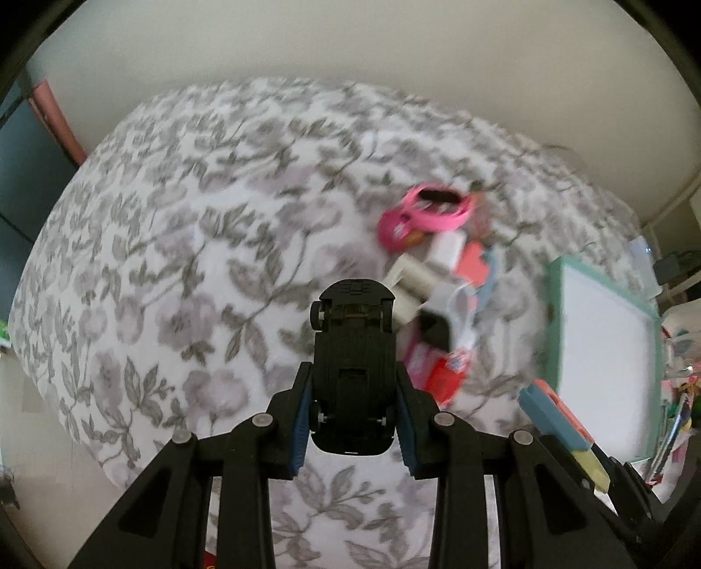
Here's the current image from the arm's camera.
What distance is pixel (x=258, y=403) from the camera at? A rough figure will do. Approximately 21cm
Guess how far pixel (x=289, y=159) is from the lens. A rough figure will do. Approximately 30cm
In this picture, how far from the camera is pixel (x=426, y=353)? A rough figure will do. Approximately 21cm
